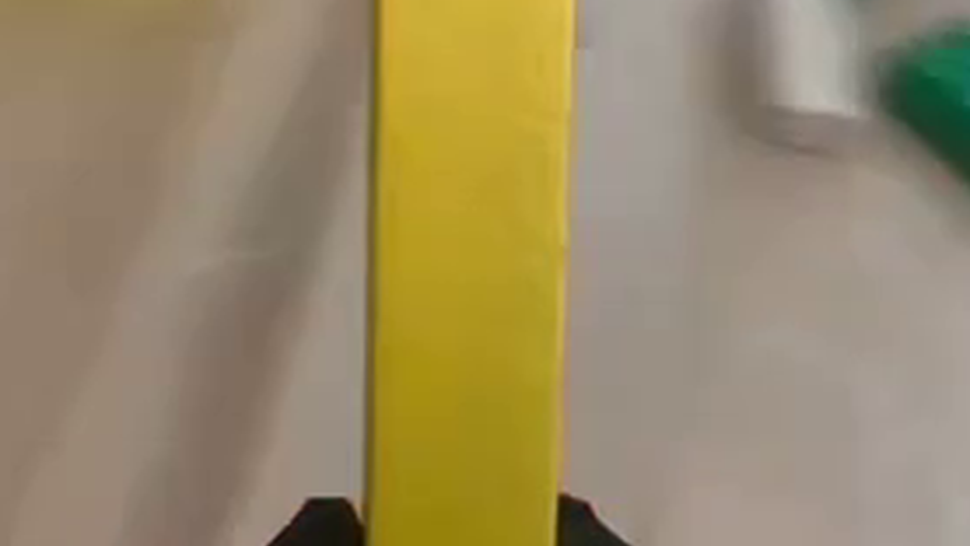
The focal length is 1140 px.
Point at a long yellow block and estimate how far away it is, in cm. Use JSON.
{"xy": [477, 173], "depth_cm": 8.5}
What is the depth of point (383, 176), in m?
0.085
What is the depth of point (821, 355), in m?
0.282
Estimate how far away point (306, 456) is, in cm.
25.8
